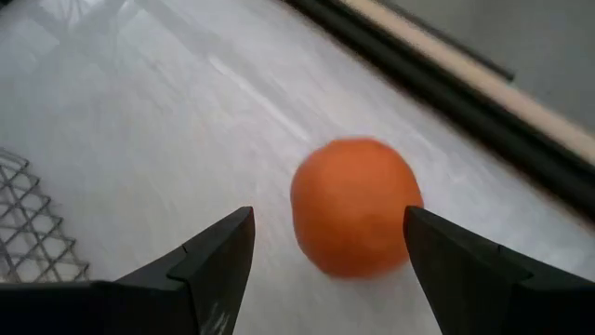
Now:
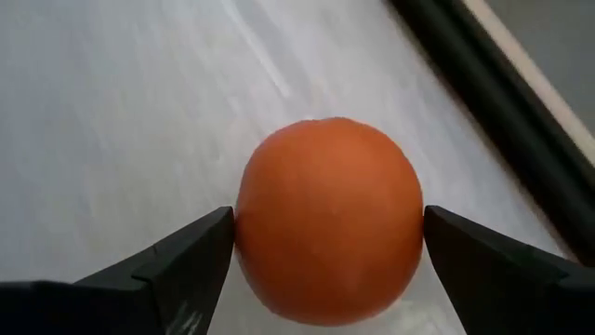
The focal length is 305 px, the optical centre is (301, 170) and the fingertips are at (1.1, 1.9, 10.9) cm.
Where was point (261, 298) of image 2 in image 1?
[315, 264]
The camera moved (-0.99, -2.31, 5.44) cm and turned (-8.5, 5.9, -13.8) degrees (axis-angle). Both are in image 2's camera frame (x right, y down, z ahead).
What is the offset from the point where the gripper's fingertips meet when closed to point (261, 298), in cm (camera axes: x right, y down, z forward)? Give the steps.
Match in image 1: (315, 264)
Lens distortion: small
Without the rotation = (315, 264) rotated by (8.5, -5.9, 13.8) degrees = (267, 214)
Parallax in y = 214 - 298 = -84 px
Pixels from centre = 214 - 170 = 44 px
Depth = (focal length × move down - pixels from centre × move ahead) / parallax = (305 × (-2.31) - 44 × 5.44) / (-84) = (-704.55 - 239.36) / (-84) = -943.91 / (-84) = 11.2 cm
Right of the camera = (x - centre x) × depth / focal length = (261 - 301) × 11.2 / 305 = -1.5 cm
Down from the camera = (y - centre y) × depth / focal length = (298 - 170) × 11.2 / 305 = 4.7 cm
Offset = (right, down, depth) - fingertips = (-1.5, 4.7, 11.2) - (1.1, 1.9, 10.9) = (-2.6, 2.8, 0.3) cm
Would closing now pinch that exact spot? no
